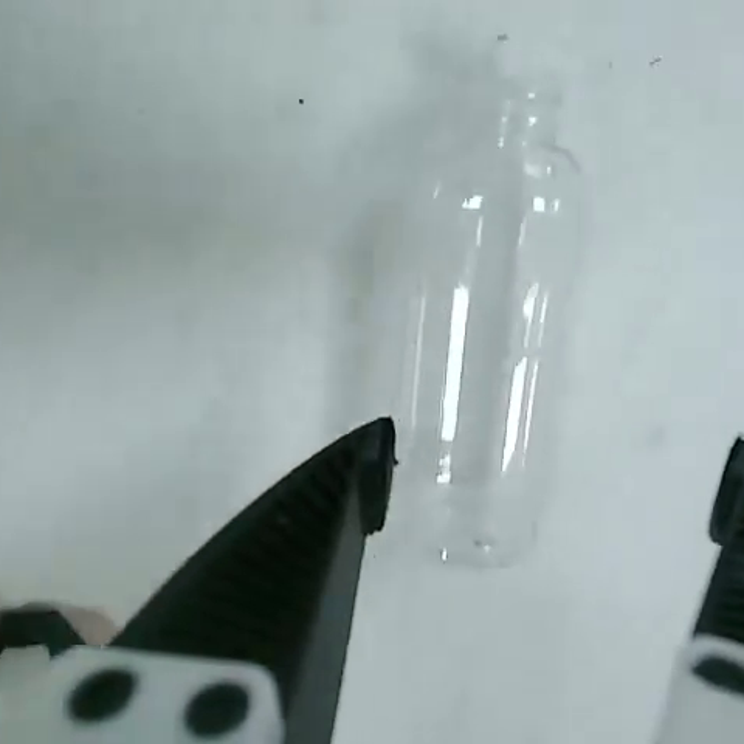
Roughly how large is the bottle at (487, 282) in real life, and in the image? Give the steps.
Real span ≈ 13.4 cm
Edges: (456, 561), (510, 80)
Apparent span = √((510 − 456)² + (561 − 80)²) = 484 px
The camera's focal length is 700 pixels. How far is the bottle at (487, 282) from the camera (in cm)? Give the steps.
Distance = focal length × real span / apparent span = 700 × 13.4 / 484 = 19.4 cm
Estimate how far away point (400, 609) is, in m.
0.21
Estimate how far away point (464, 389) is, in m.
0.20
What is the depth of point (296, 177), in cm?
17.3
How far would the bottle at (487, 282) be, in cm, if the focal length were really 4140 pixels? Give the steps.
Distance = focal length × real span / apparent span = 4140 × 13.4 / 484 = 114.6 cm
